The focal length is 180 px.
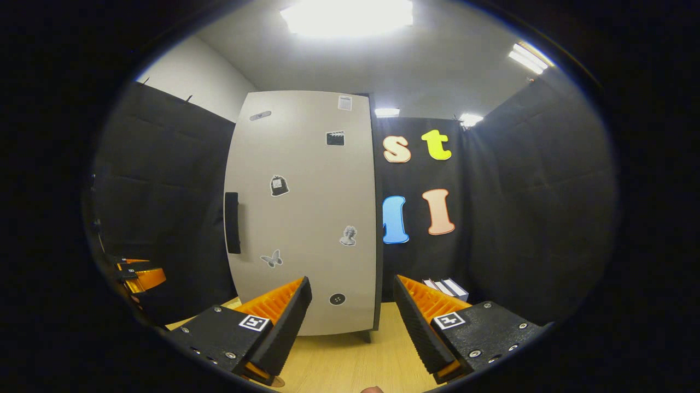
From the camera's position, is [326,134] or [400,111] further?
[400,111]

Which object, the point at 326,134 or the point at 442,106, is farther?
the point at 442,106

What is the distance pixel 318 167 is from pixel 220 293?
3.569 feet

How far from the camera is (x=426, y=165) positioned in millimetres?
974

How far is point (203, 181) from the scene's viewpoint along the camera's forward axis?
2.544 ft

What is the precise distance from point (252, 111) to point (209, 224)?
33.94 inches

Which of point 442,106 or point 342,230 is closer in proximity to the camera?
point 342,230

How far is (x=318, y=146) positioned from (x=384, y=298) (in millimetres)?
947

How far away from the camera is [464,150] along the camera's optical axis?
949 mm

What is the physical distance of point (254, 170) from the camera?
1.083 ft

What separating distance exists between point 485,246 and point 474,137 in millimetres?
761

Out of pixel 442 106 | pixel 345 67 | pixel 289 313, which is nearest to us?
pixel 289 313

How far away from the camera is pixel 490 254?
2.180 ft

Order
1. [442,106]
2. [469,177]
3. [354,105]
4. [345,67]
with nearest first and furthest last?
[354,105], [469,177], [345,67], [442,106]

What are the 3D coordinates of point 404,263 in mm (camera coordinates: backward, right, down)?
(-866, 285, 387)

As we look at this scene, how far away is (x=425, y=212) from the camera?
909mm

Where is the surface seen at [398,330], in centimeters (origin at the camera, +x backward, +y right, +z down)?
(-49.8, 18.6, 58.9)

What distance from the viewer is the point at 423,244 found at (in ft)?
2.853

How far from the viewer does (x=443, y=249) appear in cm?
84.3

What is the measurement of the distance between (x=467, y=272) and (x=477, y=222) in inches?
13.18

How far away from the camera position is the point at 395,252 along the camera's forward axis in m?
0.885

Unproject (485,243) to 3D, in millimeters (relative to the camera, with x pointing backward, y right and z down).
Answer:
(-718, 717, 260)

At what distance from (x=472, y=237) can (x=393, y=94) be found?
2.185 meters
